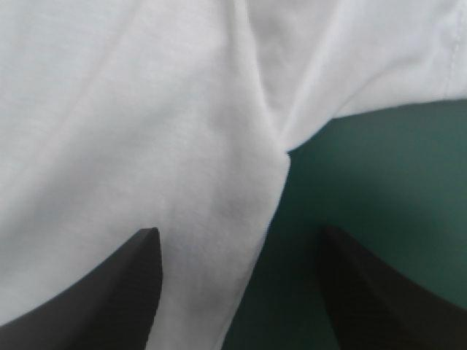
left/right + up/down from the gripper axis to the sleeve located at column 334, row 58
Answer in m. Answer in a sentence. The alignment correction needed for the sleeve located at column 334, row 58 in gripper coordinates is 0.030 m to the right and 0.062 m up.
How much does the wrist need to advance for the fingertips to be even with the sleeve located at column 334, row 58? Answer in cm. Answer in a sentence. The approach depth from the fingertips to the sleeve located at column 334, row 58 is about 1.3 cm.
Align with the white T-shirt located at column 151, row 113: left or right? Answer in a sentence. To reach the white T-shirt located at column 151, row 113, the hand has to go left.
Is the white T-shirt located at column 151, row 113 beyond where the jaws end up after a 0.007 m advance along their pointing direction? yes
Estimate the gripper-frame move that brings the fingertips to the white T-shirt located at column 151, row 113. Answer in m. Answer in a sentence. The TCP reaches the white T-shirt located at column 151, row 113 after a tool-frame translation of 0.029 m to the left, 0.044 m up and 0.018 m forward.
